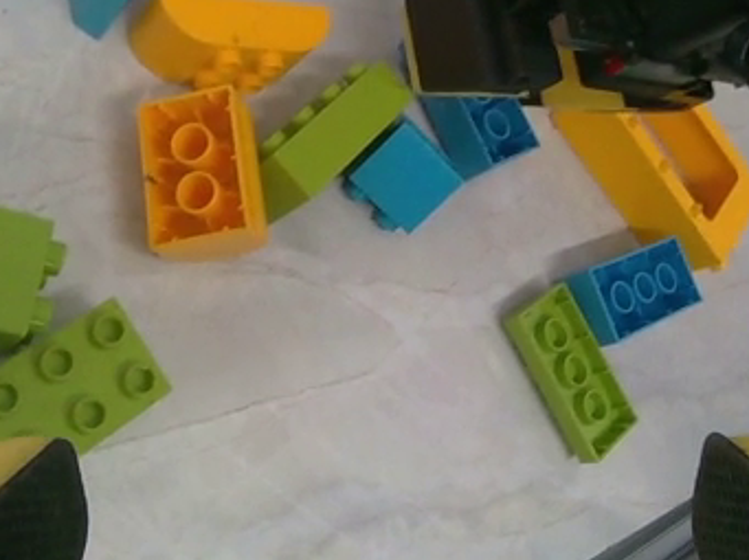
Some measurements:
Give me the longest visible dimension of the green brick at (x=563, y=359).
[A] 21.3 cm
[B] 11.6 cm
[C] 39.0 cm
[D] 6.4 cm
D
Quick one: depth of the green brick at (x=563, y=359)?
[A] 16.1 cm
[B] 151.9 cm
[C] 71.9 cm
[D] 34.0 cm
D
